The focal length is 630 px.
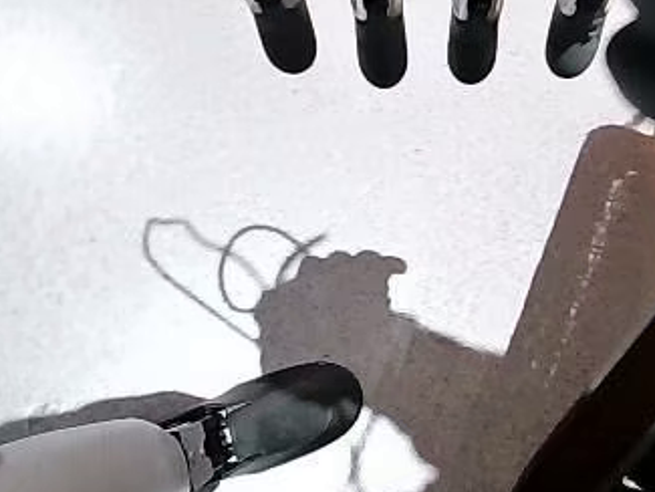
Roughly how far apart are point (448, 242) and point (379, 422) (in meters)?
0.168

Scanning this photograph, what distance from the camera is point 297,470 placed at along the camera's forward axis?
0.512 meters

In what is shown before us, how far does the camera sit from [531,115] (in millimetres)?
600

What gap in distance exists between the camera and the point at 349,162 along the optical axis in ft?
1.866

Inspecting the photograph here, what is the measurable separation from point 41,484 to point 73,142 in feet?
1.235

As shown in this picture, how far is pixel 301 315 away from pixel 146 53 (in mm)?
267

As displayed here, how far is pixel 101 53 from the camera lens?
56.9 centimetres

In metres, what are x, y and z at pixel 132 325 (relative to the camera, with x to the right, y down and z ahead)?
(-0.153, 0.064, 0.522)

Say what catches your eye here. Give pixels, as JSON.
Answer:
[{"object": "dark stand", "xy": [605, 472]}]

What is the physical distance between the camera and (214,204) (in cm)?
54.9

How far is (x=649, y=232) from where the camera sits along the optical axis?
22.87 inches

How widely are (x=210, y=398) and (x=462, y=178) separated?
0.957 ft

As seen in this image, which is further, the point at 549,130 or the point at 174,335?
the point at 549,130

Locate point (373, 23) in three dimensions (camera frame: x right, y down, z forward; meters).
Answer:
(0.013, -0.062, 0.176)

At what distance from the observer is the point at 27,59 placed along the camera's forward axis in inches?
22.11

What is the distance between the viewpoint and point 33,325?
513mm
